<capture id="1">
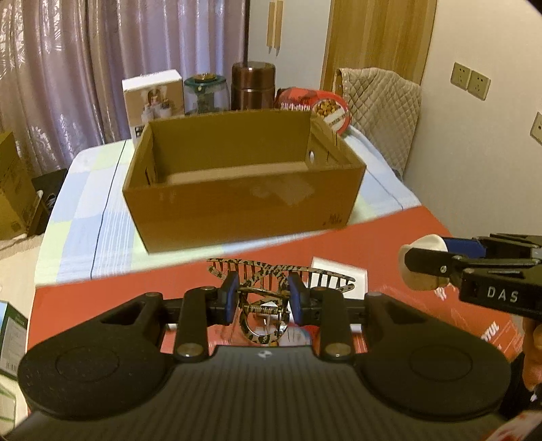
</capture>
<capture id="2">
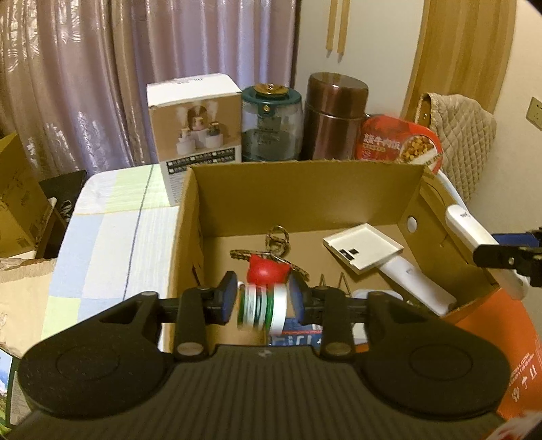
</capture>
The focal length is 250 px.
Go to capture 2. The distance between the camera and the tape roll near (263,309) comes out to 0.13 m.
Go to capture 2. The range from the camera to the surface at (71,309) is 0.26 m.
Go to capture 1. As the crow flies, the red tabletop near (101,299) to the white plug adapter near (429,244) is 0.41 m.
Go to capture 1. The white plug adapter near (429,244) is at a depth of 0.19 m.
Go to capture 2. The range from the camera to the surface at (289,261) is 0.35 m.
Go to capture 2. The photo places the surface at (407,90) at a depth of 0.50 m.
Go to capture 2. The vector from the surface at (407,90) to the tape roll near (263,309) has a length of 0.63 m.
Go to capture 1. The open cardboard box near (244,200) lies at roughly 0.33 m from the camera.
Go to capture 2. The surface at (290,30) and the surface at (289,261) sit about 1.15 m from each other.
